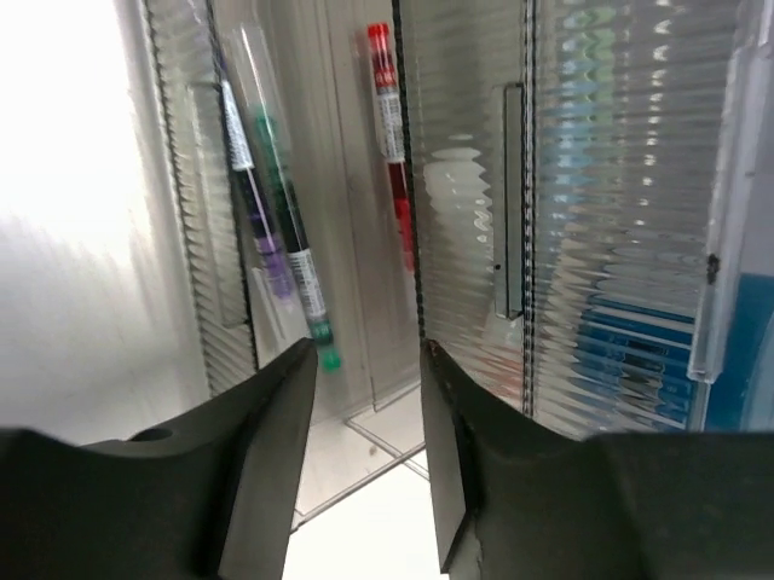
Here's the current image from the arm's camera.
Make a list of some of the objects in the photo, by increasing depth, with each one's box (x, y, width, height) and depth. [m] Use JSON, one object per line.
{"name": "green pen", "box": [233, 27, 108, 344], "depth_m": 0.182}
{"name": "purple pen", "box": [223, 80, 71, 220], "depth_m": 0.187}
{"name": "red pen", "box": [368, 23, 47, 249], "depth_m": 0.203}

